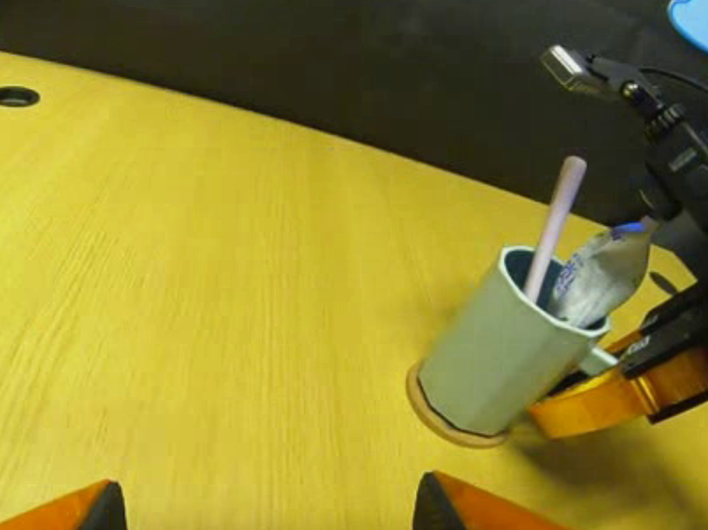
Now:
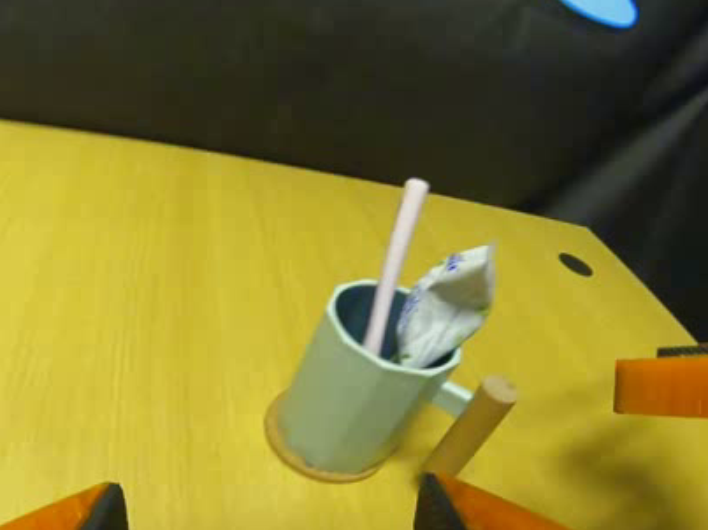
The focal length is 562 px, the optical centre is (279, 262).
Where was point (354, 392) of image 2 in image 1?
[518, 347]
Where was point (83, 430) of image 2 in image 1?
[231, 379]
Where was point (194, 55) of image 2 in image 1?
[335, 40]
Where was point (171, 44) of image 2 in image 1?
[315, 28]
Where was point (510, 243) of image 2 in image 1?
hidden
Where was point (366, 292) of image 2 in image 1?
[525, 258]
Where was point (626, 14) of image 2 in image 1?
out of view
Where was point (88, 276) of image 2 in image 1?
[230, 236]
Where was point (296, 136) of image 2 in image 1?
[421, 130]
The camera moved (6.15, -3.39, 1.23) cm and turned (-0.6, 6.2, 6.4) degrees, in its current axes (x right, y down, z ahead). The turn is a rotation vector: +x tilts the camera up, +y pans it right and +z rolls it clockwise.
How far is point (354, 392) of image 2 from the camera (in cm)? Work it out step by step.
Match in image 1: (518, 347)
Lens distortion: too large to triangulate
Estimated depth ≈ 27.6 cm
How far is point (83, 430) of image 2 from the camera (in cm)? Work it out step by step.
Match in image 1: (231, 379)
Lens distortion: too large to triangulate
Estimated depth ≈ 30.4 cm
